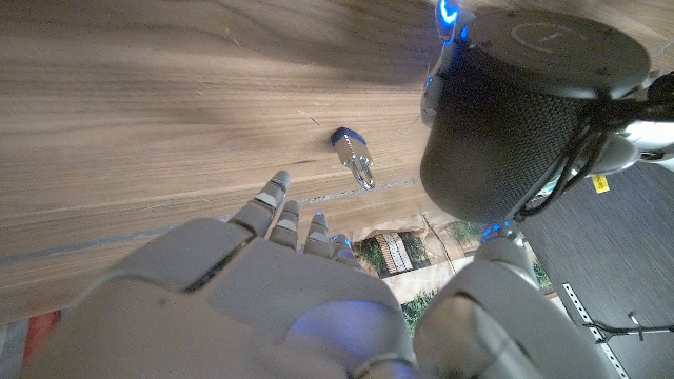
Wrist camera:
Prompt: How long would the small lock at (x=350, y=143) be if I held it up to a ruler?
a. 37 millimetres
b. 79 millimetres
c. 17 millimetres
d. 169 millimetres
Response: b. 79 millimetres

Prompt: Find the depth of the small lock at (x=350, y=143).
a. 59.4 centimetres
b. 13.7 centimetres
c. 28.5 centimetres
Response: c. 28.5 centimetres

